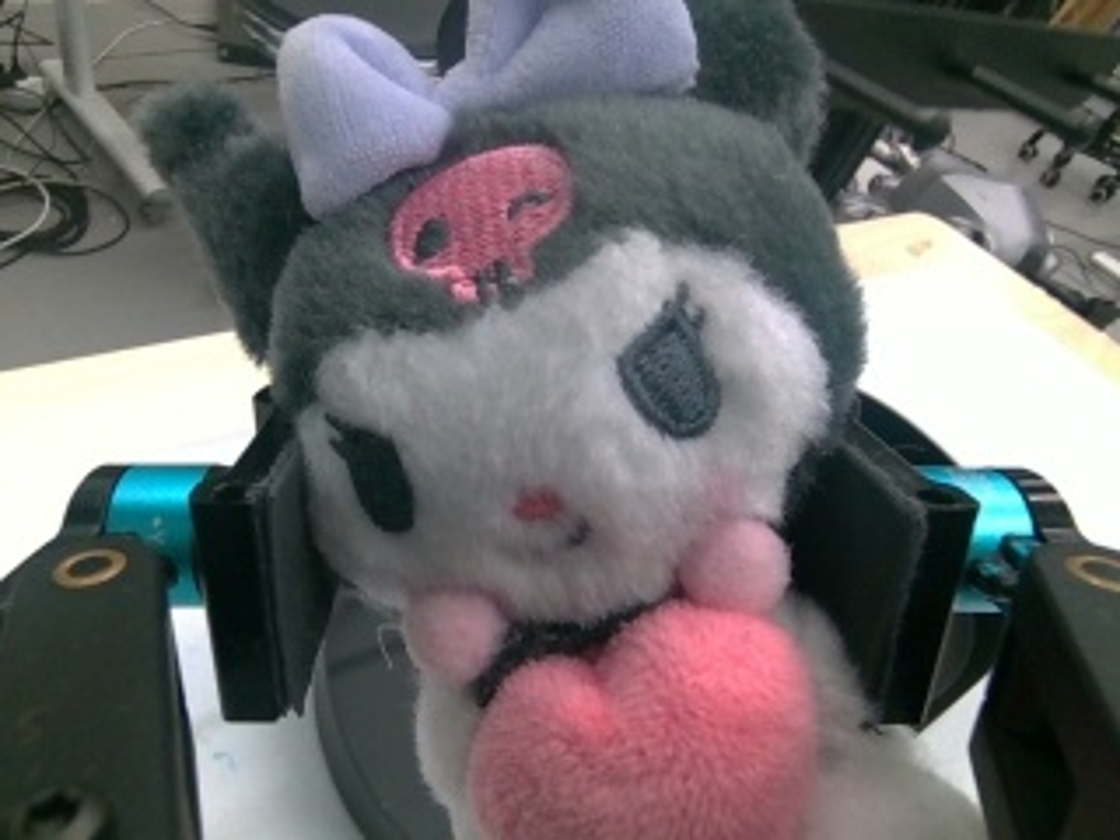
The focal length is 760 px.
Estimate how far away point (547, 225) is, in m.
0.075
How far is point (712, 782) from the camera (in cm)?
6.4
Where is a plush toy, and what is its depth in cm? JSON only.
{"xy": [537, 288], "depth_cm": 7.3}
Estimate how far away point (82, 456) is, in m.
0.272
